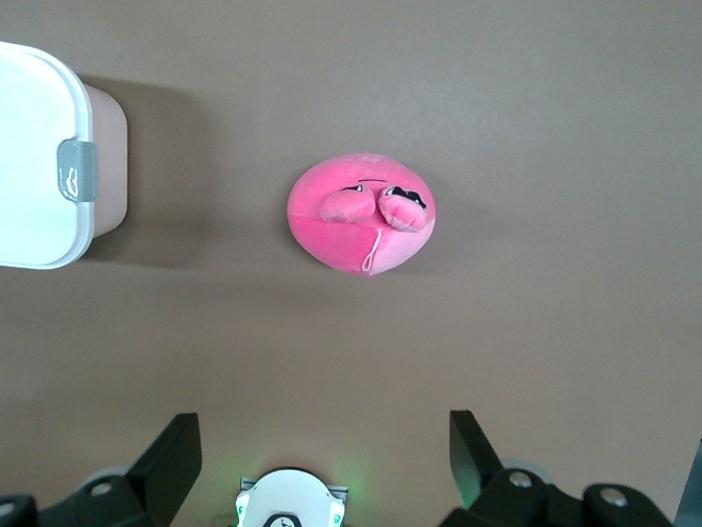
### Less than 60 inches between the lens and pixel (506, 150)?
Yes

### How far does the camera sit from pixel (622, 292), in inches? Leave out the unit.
25.4

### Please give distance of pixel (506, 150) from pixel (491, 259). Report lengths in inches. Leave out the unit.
6.2

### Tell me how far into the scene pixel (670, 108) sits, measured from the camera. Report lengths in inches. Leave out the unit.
22.8

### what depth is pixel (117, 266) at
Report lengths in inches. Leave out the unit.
25.2

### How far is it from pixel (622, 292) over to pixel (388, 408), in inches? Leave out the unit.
16.0

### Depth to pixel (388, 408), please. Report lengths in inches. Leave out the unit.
27.4

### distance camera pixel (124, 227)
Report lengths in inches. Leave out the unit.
24.6

